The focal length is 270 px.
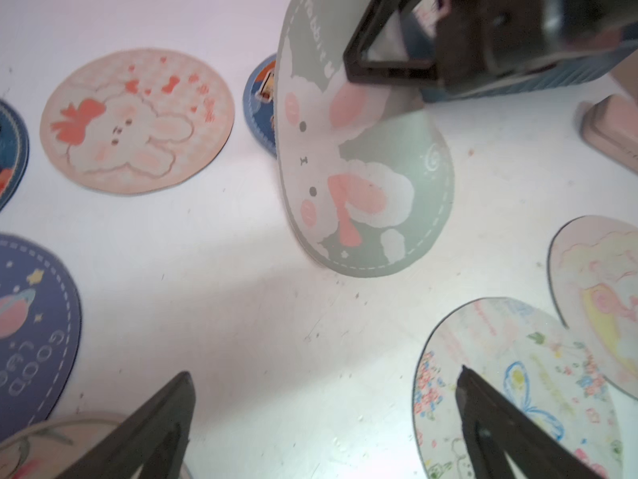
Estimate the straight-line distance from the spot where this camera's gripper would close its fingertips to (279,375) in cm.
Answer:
12.7

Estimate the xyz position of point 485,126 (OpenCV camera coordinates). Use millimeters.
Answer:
(210, -134, 333)

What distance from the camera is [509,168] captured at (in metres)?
0.313

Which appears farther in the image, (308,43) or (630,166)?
(630,166)

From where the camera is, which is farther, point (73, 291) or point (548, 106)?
point (548, 106)

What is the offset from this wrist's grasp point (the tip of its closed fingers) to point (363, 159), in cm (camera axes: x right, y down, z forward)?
(2.7, -9.6, 7.1)

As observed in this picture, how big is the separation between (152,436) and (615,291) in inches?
15.65

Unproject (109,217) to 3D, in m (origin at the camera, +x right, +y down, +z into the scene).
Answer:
(-0.183, -0.018, 0.236)

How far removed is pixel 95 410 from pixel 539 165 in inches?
19.05

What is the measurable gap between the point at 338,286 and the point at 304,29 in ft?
0.583

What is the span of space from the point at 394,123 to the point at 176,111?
0.240 metres

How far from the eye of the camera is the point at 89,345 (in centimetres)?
20.1

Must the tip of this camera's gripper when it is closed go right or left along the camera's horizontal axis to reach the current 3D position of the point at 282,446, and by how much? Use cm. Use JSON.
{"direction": "left", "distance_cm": 2.7}

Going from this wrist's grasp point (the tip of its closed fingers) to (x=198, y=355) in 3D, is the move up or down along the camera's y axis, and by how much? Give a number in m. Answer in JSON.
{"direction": "down", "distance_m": 0.034}

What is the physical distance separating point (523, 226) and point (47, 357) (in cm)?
43.5

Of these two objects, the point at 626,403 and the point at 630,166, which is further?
the point at 630,166

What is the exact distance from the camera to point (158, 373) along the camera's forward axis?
20.0 cm

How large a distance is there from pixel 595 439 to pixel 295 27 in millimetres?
367

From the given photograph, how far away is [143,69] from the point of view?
0.298 meters

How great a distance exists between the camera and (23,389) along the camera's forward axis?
0.186 metres

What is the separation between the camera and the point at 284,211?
259 millimetres

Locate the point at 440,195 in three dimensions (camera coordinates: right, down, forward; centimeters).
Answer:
(7.5, -2.6, 16.4)

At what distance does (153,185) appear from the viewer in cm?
25.0

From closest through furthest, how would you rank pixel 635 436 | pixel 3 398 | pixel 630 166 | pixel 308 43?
pixel 308 43 < pixel 3 398 < pixel 635 436 < pixel 630 166

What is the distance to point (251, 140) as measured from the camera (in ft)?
0.928

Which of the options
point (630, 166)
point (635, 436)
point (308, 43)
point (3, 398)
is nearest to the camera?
point (308, 43)

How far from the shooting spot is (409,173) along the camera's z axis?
0.163 m
